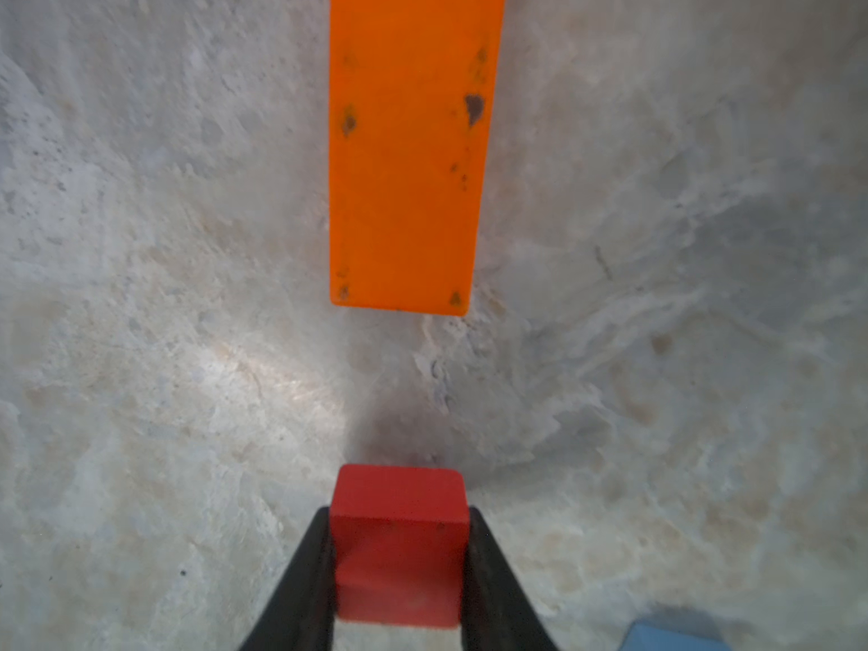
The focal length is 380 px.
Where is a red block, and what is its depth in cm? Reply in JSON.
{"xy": [398, 511], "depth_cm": 8.1}
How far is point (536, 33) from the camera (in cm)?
7.5
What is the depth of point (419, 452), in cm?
10.4
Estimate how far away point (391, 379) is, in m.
0.10
